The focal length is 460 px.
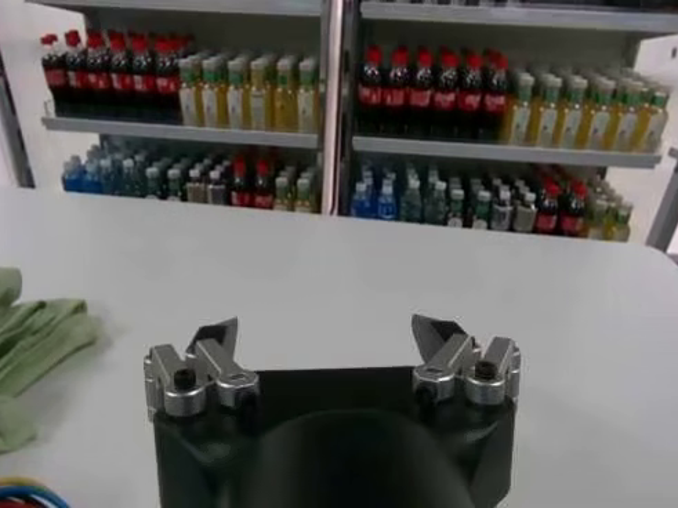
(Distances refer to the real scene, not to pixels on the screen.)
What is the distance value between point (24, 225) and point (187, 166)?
1.052 meters

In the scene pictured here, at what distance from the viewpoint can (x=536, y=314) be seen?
427mm

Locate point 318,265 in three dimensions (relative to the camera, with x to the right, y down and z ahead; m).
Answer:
(-0.022, 0.013, 0.489)

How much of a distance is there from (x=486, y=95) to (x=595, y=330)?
104.0 centimetres

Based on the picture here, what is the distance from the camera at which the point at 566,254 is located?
54.4 centimetres

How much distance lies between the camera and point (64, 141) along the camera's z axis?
2215 mm

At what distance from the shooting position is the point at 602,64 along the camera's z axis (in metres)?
1.524

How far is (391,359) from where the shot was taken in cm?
36.0

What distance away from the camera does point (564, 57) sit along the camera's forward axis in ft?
4.998

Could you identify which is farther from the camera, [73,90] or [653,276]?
[73,90]

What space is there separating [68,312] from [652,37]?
171.5 centimetres

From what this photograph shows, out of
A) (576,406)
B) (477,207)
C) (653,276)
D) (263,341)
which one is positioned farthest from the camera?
(477,207)

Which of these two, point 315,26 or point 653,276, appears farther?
point 315,26

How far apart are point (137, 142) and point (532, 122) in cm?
133.8

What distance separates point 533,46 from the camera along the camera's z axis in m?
1.509

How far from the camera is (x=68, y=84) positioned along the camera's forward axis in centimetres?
139.9

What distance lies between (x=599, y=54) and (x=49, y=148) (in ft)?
7.912

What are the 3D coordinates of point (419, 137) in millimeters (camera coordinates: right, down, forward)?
(232, -339, 1339)

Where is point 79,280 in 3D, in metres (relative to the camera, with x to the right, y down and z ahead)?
(-0.251, 0.026, 0.439)

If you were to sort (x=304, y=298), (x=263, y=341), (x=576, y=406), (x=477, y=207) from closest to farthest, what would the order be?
1. (x=576, y=406)
2. (x=263, y=341)
3. (x=304, y=298)
4. (x=477, y=207)

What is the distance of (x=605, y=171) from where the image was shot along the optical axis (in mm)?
1610

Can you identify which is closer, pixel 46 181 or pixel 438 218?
pixel 438 218

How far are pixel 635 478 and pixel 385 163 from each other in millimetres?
1408
